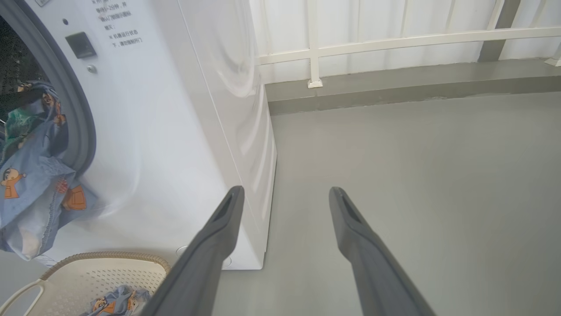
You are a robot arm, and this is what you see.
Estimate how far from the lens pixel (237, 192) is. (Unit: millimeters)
Around 93 millimeters.
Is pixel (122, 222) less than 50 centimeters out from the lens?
Yes.
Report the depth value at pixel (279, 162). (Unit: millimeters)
That's 712 millimeters.
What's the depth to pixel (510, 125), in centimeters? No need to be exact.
It's about 66 centimeters away.
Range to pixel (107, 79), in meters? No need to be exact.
I'd estimate 0.21 meters.
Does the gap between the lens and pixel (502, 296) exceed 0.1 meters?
Yes.
